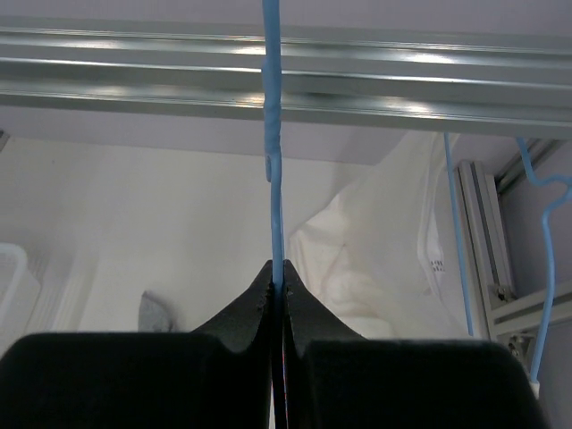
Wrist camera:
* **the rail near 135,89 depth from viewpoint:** 166 millimeters.
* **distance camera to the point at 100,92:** 166 millimeters.
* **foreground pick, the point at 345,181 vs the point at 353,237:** The point at 353,237.
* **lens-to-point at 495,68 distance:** 147 millimeters.
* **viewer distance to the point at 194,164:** 734 millimeters.
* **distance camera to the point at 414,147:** 399 millimeters.
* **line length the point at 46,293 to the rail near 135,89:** 611 millimeters.
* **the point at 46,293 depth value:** 620 millimeters.
